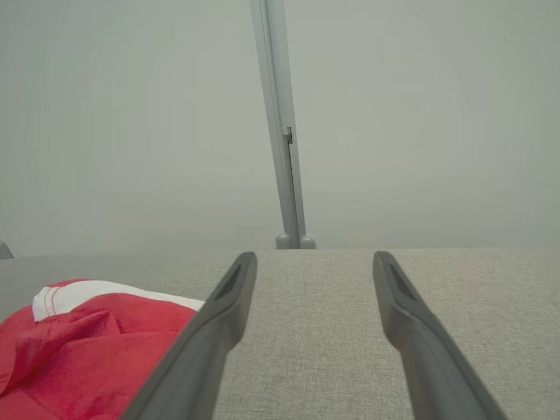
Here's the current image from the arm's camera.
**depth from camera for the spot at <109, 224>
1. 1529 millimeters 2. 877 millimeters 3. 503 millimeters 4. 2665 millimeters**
2

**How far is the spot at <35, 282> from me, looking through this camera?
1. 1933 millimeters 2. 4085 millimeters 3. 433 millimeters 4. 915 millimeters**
3

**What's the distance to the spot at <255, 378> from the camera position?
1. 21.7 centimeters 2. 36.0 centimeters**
1

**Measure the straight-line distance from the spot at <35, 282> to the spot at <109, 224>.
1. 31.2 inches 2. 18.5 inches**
2

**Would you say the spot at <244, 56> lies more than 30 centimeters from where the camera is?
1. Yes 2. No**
1

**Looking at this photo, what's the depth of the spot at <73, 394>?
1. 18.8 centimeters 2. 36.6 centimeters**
1

